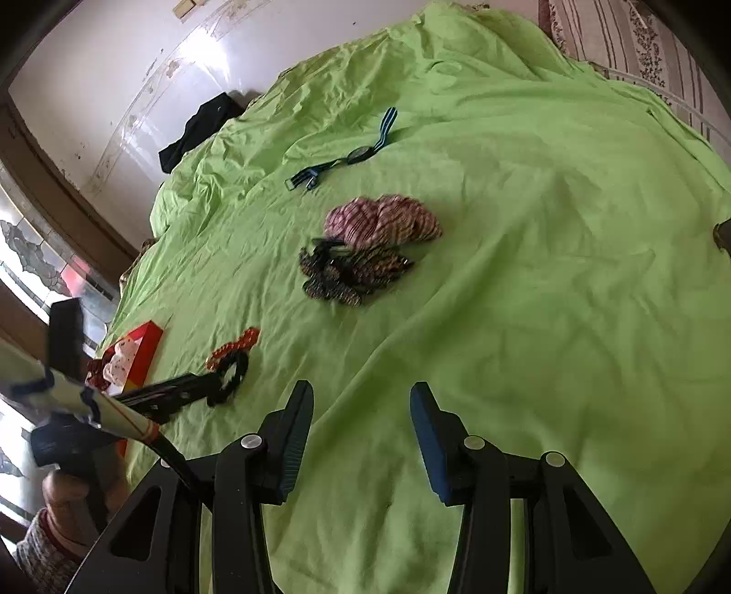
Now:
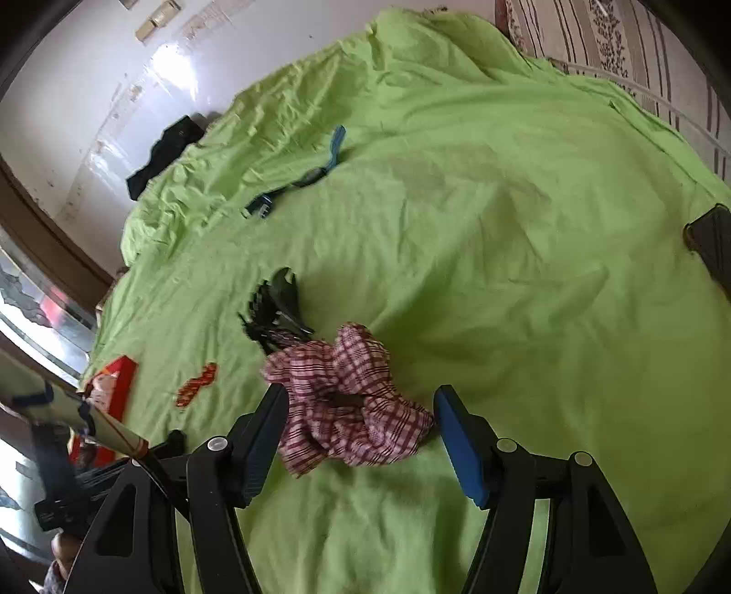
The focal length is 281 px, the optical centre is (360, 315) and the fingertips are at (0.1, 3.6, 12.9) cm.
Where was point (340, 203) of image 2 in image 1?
[394, 178]
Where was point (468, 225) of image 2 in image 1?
[532, 203]
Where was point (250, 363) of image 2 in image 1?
[301, 325]
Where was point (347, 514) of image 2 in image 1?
[417, 478]
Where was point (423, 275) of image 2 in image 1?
[493, 242]
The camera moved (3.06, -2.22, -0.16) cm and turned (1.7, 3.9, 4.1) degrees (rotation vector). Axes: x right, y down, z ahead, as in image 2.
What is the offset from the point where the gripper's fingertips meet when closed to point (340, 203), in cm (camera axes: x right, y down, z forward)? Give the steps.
In image 1: (394, 178)
Lens distortion: too large to triangulate
Depth by eye ≈ 30.0 cm
Right of the camera ≈ -2.3 cm
Down from the camera ≈ -12.6 cm
Offset = (right, down, depth) − fingertips = (-2.3, -12.6, 30.0) − (0.1, 3.6, 12.9) = (-2.4, -16.2, 17.1) cm
If I closed now, would that point be between the fingertips? no
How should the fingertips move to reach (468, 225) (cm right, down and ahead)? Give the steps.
In image 1: (532, 203)
Lens distortion: too large to triangulate
Depth by eye ≈ 16.7 cm
Right of the camera ≈ 7.1 cm
Down from the camera ≈ -5.8 cm
Offset = (right, down, depth) − fingertips = (7.1, -5.8, 16.7) − (0.1, 3.6, 12.9) = (7.0, -9.4, 3.8) cm
If I closed now, would that point be between the fingertips? no
